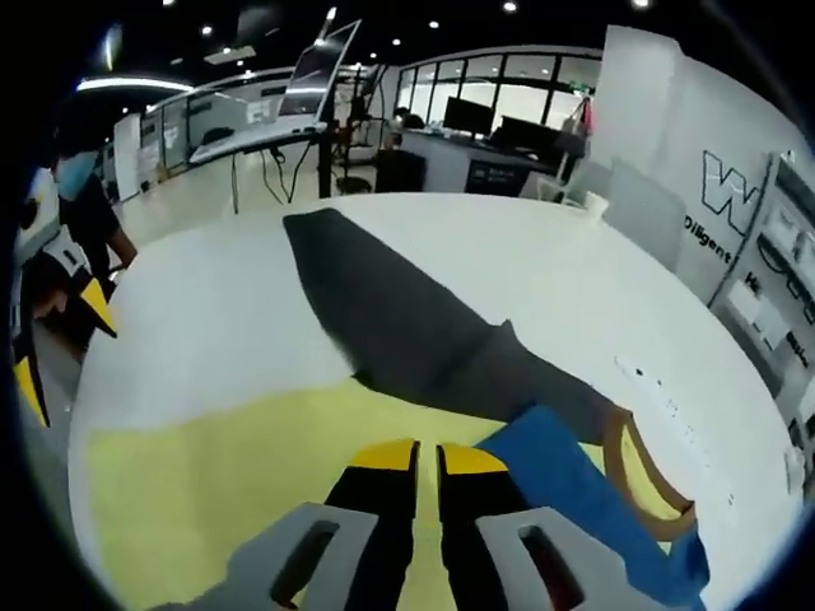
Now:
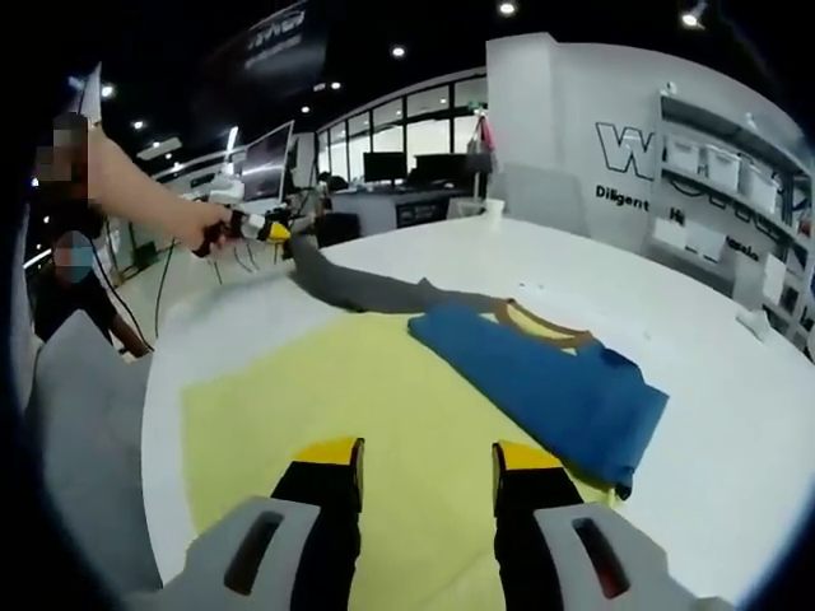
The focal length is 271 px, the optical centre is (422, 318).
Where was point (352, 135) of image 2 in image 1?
[440, 79]
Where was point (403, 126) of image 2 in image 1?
[496, 84]
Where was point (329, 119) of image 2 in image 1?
[420, 57]
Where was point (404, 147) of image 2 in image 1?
[493, 104]
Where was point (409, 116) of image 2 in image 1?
[506, 76]
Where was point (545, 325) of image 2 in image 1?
[658, 485]
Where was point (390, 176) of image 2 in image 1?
[471, 128]
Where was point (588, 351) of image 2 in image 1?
[681, 547]
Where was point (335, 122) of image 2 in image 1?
[425, 62]
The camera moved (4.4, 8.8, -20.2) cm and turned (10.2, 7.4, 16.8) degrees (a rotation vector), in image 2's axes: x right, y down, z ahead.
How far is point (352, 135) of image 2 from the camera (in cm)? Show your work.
Match in image 1: (440, 79)
Lens distortion: too large to triangulate
Estimated depth ≈ 460.5 cm
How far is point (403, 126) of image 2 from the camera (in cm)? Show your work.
Match in image 1: (496, 84)
Lens distortion: too large to triangulate
Estimated depth ≈ 371.2 cm
